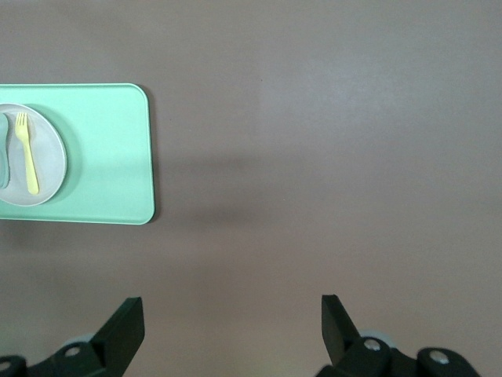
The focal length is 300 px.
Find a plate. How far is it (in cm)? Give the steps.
Location: (42, 160)
Edge pixels: (33, 109), (33, 206)
Apparent size = 206 − 109 = 97 px
True size ≈ 19.0 cm
Depth = focal length × true size ÷ apparent size = 300 × 19.0 ÷ 97 = 58.8 cm
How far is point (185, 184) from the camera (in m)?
0.58
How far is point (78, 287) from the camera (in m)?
0.66
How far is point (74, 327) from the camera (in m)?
0.69
